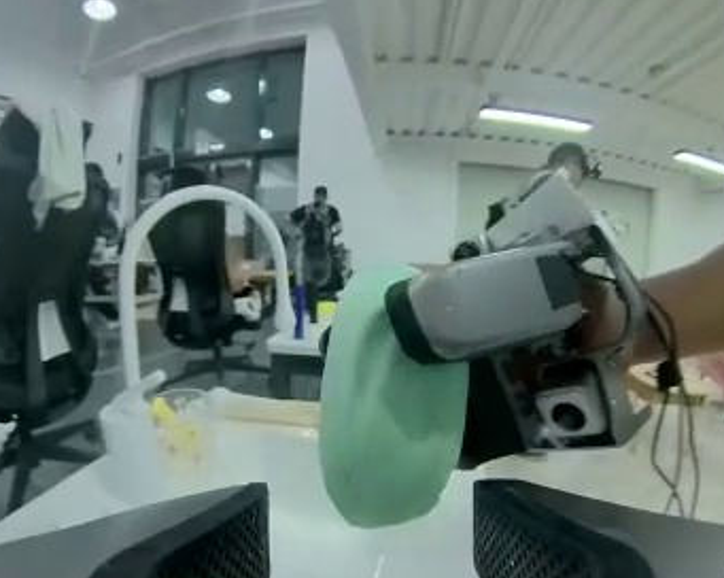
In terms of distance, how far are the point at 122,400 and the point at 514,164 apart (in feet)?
17.059

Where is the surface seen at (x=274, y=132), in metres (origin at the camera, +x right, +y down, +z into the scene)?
(-1.392, -2.529, 4.933)

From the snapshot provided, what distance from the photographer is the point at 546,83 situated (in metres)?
2.651

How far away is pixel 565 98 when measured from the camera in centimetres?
281.3

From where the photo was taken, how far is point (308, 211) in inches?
138.65

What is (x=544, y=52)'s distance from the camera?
88.11 inches

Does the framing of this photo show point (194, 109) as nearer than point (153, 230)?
No

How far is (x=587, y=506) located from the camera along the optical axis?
0.179ft

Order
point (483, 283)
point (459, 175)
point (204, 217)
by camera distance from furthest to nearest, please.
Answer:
point (459, 175) → point (204, 217) → point (483, 283)

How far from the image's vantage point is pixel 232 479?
0.428 metres

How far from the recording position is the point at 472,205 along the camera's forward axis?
181.31 inches

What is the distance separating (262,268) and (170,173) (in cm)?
344.8

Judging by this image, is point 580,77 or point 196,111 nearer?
point 580,77

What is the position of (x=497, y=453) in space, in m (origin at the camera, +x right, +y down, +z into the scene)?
(0.061, 0.073, 0.125)

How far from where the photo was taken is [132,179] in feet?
16.472

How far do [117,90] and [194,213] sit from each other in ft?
19.721

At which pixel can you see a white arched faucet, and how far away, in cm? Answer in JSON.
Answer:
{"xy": [130, 296], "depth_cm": 29.4}

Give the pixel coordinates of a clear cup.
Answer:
(175, 426)

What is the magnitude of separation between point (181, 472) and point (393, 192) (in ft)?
15.102
